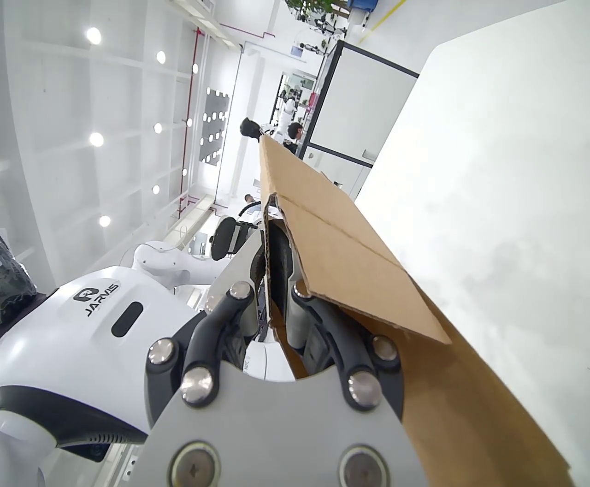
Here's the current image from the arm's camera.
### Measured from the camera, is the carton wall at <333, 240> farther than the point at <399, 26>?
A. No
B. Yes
A

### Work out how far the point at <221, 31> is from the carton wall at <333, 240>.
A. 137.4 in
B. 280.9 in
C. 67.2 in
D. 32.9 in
B

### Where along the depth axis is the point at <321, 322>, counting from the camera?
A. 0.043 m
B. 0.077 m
B

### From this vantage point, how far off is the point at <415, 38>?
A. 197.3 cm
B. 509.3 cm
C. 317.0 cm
A

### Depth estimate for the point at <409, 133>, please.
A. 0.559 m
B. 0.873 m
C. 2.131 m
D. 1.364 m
A

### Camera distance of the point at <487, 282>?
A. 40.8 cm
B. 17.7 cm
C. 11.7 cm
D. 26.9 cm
D

